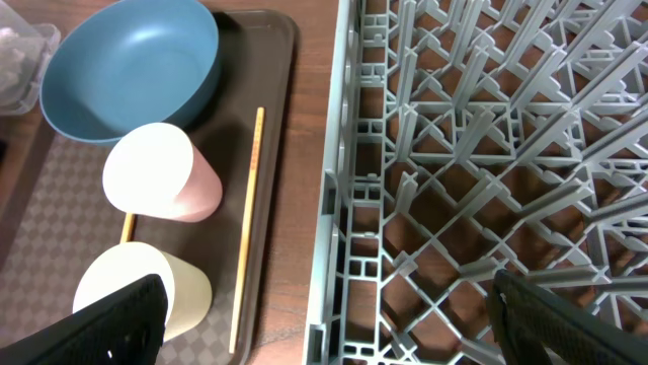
With the gripper at the image centre, which of its sides is more likely to bump the brown serving tray @ x=68, y=227, right or left?
left

If the brown serving tray @ x=68, y=227 were pushed a little toward the right edge of the frame, would it get farther from the centre?
no

If you covered the left half of this photo with your hand, would most of the small light-blue bowl @ x=132, y=77 still be visible?
no

